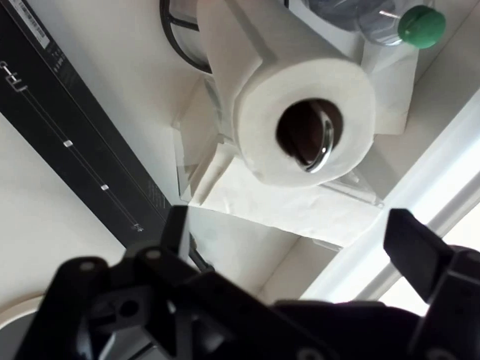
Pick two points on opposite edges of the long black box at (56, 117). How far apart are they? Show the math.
Physical size ≈ 10.5 cm
Opposite edges: (29, 143), (88, 89)
Size in the image = √((88 − 29)² + (143 − 89)²) = 80 px
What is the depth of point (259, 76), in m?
0.200
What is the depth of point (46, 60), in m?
0.431
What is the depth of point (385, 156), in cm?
60.8
